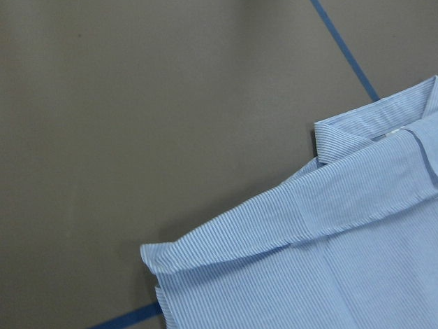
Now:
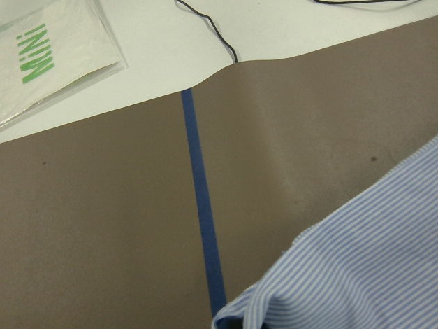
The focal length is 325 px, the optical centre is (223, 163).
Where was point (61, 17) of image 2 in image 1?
out of view
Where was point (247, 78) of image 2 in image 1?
out of view
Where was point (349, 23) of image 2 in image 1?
out of view
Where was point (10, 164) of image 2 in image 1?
out of view
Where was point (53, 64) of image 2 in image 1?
out of view
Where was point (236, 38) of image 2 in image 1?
out of view
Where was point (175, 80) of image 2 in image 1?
out of view
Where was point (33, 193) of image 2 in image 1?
out of view
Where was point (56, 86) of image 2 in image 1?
out of view
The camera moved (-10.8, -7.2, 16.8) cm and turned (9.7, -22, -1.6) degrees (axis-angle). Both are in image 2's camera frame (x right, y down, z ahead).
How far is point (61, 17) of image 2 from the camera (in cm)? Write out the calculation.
Match in image 1: out of view, so can't triangulate
Depth: about 61.4 cm
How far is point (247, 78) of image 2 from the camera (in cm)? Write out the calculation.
Match in image 1: out of view, so can't triangulate
Depth: about 28.3 cm
